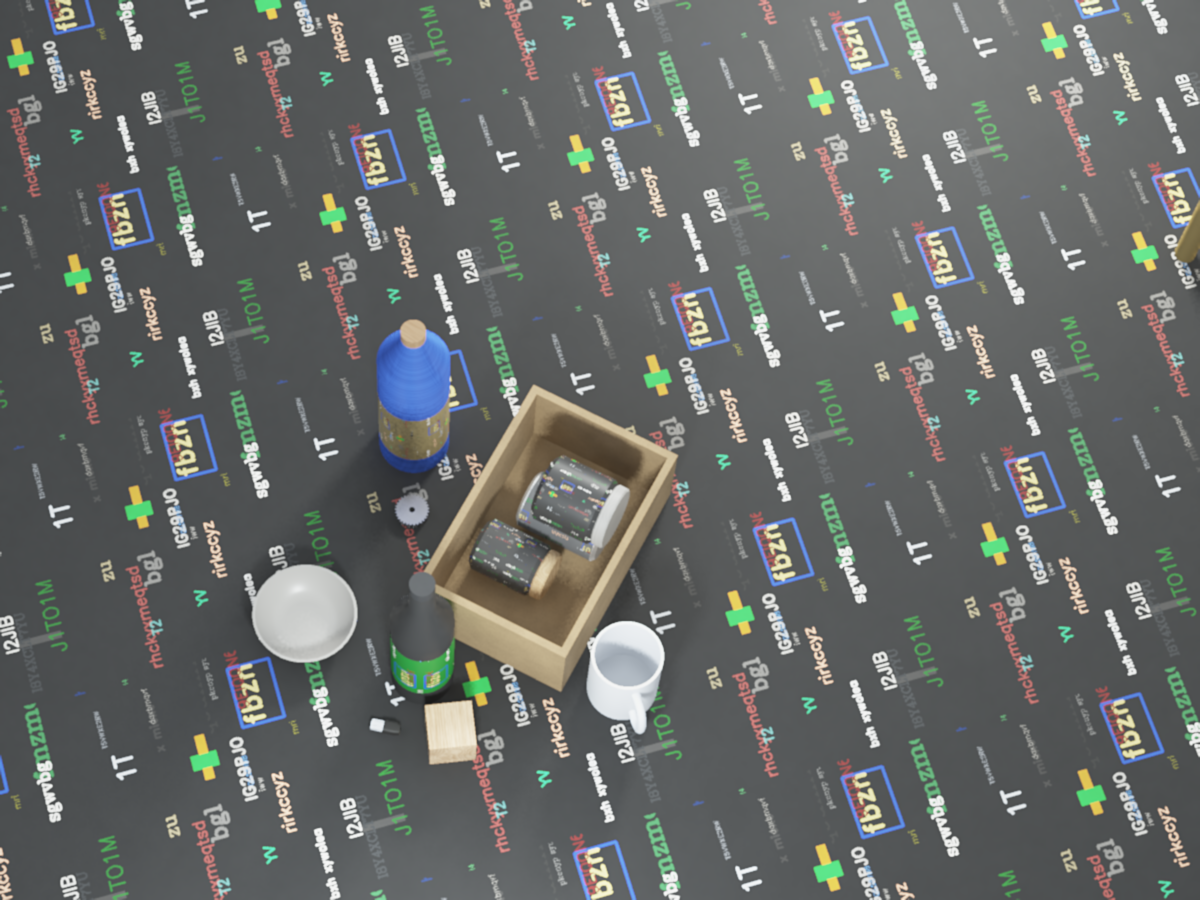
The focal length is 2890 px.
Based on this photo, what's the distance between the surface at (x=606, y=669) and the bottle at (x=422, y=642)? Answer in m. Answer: Somewhere around 0.30 m.
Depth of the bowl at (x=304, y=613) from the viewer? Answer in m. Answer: 3.56 m.
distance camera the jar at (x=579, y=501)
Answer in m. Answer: About 3.47 m from the camera.
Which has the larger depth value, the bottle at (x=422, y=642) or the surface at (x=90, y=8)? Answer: The surface at (x=90, y=8) is farther.
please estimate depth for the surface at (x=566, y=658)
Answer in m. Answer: Maybe 3.44 m.
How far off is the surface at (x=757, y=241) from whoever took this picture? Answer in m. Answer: Its depth is about 3.81 m.
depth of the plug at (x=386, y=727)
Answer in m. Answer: 3.49 m from the camera.
